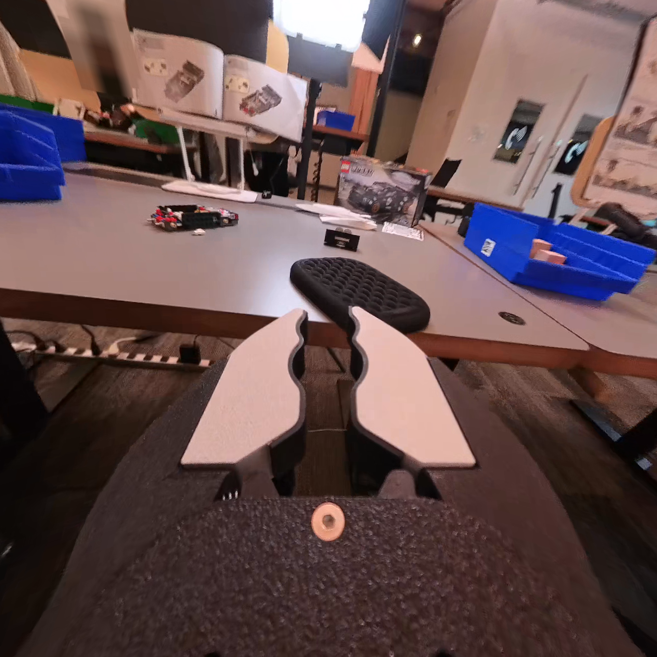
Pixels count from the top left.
The spot at pixel [300, 225] nearer to the lens than the spot at pixel [218, 283]? no
Find the depth of the spot at pixel [324, 325]. Tell me briefly. It's roughly 285 mm from the lens.
Tell me if the spot at pixel [488, 178] is nearer to the camera than 9000 mm. yes
is the spot at pixel [142, 280] closer than 710 mm to the camera yes
